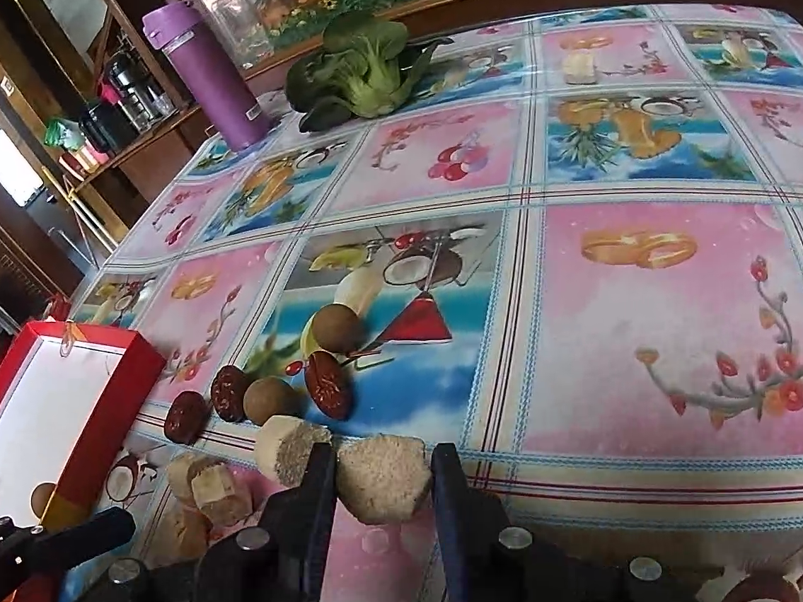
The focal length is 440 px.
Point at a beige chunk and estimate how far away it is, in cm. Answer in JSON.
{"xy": [382, 472], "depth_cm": 11.0}
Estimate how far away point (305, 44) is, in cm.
109.3
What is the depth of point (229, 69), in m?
0.42
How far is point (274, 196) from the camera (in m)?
0.34
